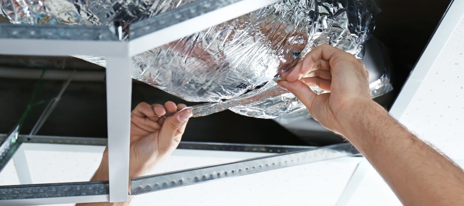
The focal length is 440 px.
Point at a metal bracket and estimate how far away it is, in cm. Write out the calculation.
Location: (238, 168)
Edges: (130, 189), (358, 152)
Size in pixels = sqrt((358 - 130)^2 + (189 - 152)^2) = 231 px
Actual size ≈ 48.0 cm
Distance from the camera = focal length * actual size / size in pixels = 440 * 48.0 / 231 = 91.4 cm
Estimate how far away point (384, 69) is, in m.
1.012
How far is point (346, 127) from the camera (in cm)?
73.7
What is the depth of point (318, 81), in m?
0.858
